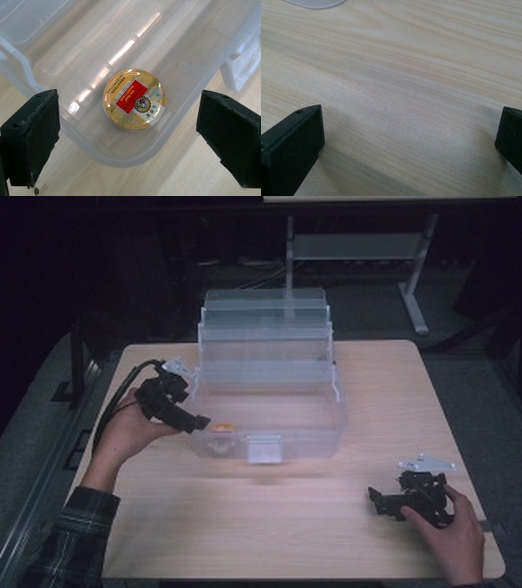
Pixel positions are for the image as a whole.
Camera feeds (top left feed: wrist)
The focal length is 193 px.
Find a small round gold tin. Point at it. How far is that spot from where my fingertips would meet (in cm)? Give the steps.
Where the fingertips would meet: pixel (128, 102), depth: about 11.4 cm
Small round gold tin: pixel (134, 99), depth: about 21.5 cm
Forward = object depth - fingertip depth = 21.5 - 11.4 = 10.1 cm
Right of the fingertips: about 1.5 cm
Down from the fingertips: about 0.4 cm
Total distance = sqrt(forward^2 + right^2 + down^2) = sqrt(10.1^2 + 1.5^2 + 0.4^2) = 10.2 cm
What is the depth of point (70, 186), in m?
0.215
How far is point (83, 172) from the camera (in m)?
0.219
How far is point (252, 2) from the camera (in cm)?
27.5
